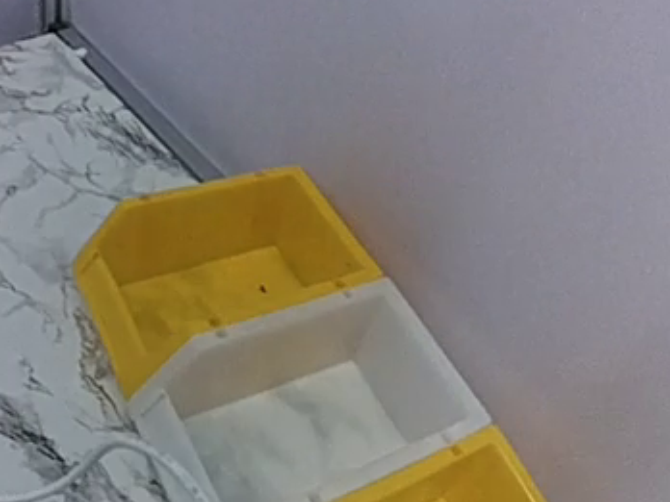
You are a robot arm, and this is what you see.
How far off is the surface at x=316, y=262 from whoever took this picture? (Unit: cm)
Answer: 49.3
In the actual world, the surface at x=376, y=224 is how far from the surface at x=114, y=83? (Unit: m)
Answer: 0.359
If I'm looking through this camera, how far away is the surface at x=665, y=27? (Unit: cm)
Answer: 27.8
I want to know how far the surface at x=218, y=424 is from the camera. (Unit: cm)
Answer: 41.7
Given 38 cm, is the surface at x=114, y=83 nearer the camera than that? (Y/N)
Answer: N
